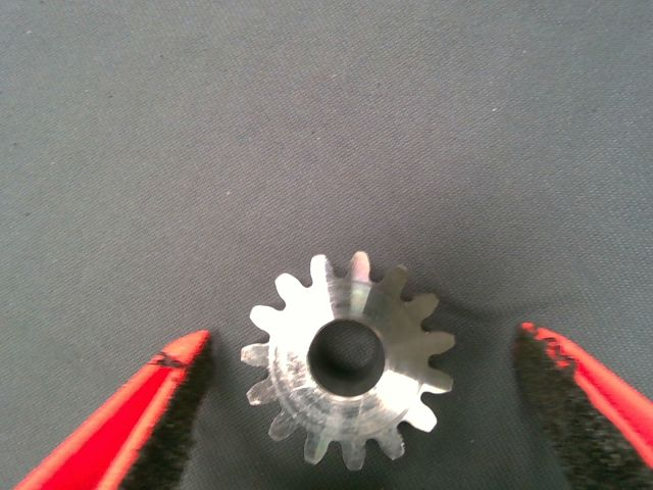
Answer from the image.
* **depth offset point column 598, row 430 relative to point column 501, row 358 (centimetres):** -3
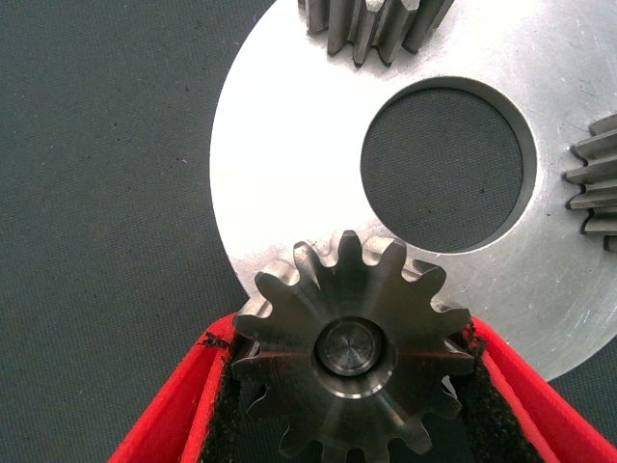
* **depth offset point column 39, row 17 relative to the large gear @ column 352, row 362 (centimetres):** 4
